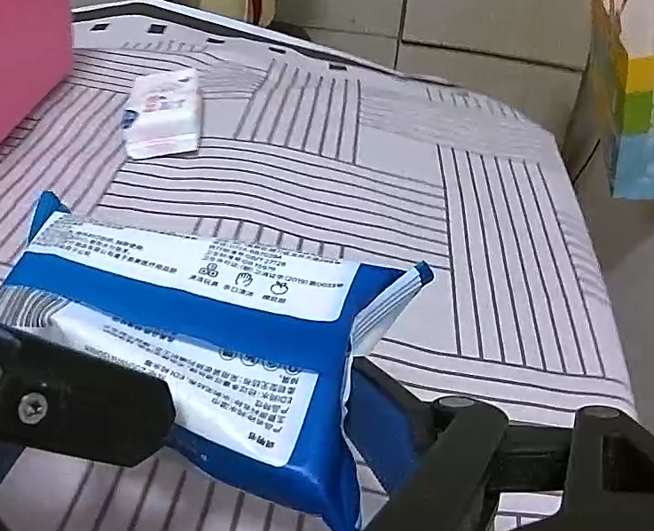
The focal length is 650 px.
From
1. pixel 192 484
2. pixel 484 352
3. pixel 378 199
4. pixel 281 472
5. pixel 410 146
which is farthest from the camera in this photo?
pixel 410 146

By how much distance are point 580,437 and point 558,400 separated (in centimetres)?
19.0

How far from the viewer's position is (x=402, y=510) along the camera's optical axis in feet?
0.235

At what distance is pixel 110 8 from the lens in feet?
1.884

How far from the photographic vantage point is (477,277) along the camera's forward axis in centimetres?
32.4

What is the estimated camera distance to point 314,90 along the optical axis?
1.532 feet

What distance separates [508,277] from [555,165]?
15.0 centimetres

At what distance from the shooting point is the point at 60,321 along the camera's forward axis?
13.5 centimetres

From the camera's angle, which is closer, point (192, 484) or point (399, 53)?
point (192, 484)

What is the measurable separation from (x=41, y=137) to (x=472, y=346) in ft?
0.897

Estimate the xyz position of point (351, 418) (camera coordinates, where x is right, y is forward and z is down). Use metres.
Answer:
(0.006, 0.130, 0.030)

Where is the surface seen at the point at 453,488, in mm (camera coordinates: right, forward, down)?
(16, 78, 27)

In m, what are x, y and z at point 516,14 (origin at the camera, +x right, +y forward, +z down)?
(0.342, 1.049, -0.416)

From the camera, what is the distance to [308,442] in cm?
12.2

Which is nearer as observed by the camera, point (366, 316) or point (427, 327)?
point (366, 316)

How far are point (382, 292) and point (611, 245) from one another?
3.044 ft

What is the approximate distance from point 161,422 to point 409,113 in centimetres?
38.6

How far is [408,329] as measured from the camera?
0.285 m

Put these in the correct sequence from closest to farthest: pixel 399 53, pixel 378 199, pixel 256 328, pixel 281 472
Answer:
pixel 281 472
pixel 256 328
pixel 378 199
pixel 399 53

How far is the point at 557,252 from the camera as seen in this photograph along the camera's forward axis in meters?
0.354

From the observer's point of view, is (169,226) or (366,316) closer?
(366,316)

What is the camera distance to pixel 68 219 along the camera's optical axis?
16.1 cm

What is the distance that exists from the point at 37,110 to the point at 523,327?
31.9cm
